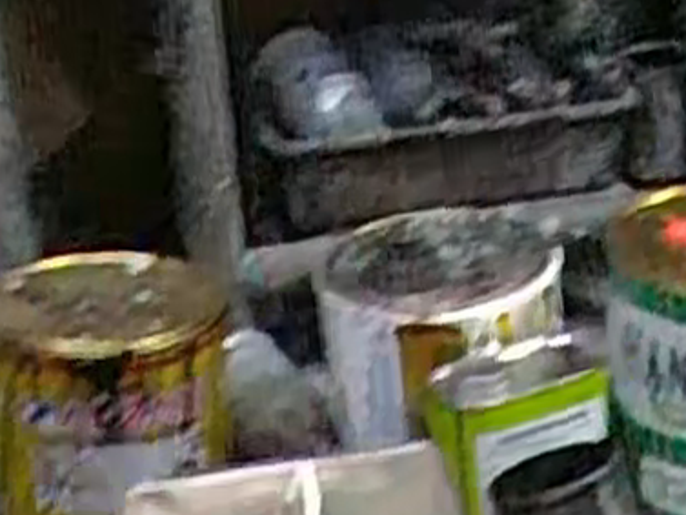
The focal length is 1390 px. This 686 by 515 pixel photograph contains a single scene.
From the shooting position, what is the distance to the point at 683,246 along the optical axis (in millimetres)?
916

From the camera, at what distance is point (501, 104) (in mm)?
1116

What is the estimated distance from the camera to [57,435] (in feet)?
2.86

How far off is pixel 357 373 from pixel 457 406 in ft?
0.35

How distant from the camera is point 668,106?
116.9cm

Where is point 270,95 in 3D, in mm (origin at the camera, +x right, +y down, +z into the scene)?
(-57, -127, 1102)

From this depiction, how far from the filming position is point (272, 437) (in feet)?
3.50

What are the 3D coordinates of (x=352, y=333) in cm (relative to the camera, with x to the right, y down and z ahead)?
(0.6, 4.9, 89.4)

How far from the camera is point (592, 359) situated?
890mm

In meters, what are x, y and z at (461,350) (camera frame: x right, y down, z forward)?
(0.075, 0.059, 0.883)

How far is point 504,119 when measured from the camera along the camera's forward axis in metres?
1.11

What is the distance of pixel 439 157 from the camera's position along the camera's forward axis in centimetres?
108.9

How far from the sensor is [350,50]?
1.16 metres
